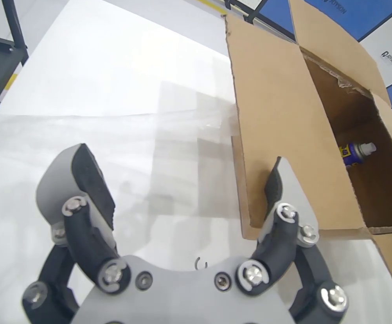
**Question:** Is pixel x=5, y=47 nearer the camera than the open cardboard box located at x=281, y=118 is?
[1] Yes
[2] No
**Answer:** 2

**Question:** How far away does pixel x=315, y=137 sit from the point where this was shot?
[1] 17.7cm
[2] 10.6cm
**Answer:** 1

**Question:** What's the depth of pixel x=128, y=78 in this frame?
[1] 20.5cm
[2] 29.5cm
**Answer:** 2

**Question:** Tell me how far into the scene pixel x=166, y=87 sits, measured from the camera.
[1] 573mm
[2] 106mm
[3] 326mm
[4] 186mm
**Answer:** 3

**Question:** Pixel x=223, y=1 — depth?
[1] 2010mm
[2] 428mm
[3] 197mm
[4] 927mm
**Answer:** 1

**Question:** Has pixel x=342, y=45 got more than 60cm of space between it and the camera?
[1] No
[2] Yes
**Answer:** 1

